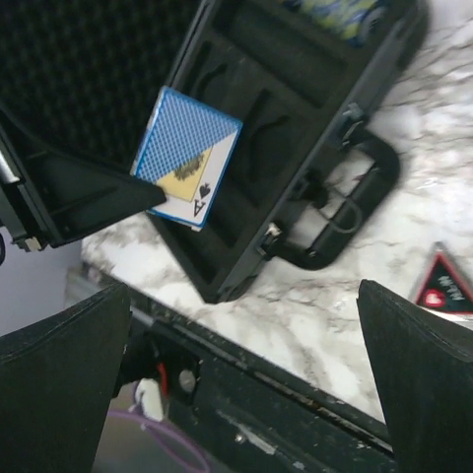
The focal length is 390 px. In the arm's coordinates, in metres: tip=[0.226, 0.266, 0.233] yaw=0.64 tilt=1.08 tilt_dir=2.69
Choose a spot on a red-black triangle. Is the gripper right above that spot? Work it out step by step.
Red-black triangle: at (445, 291)
Spot straight below the gripper: (427, 266)
Gap right in the picture ≈ 0.014 m
Gap up in the picture ≈ -0.019 m
Picture right, in the arm's axes = (cos(yaw), sin(yaw)) = (cos(0.64), sin(0.64)) = (0.802, 0.597)
Picture up, in the arm's axes = (-sin(yaw), cos(yaw)) = (-0.597, 0.802)
Move = gap right × picture right + gap up × picture up = 0.014 × (0.802, 0.597) + (-0.019) × (-0.597, 0.802) = (0.023, -0.007) m
Target = tip + move = (0.226, 0.266) + (0.023, -0.007) = (0.249, 0.259) m
Distance to move = √(0.023² + (-0.007)²) = 0.024 m
Lined up (within 0.02 m)? 0.024 ≥ 0.02, so no
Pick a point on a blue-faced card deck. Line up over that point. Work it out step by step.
Blue-faced card deck: at (189, 140)
Spot straight below the gripper: (427, 266)
Gap right in the picture ≈ -0.125 m
Gap up in the picture ≈ 0.098 m
Picture right, in the arm's axes = (cos(yaw), sin(yaw)) = (cos(0.64), sin(0.64)) = (0.802, 0.597)
Picture up, in the arm's axes = (-sin(yaw), cos(yaw)) = (-0.597, 0.802)
Move = gap right × picture right + gap up × picture up = -0.125 × (0.802, 0.597) + 0.098 × (-0.597, 0.802) = (-0.159, 0.004) m
Target = tip + move = (0.226, 0.266) + (-0.159, 0.004) = (0.067, 0.270) m
Distance to move = √((-0.159)² + 0.004²) = 0.159 m
Lined up before the move (within 0.02 m)? 0.159 ≥ 0.02, so no
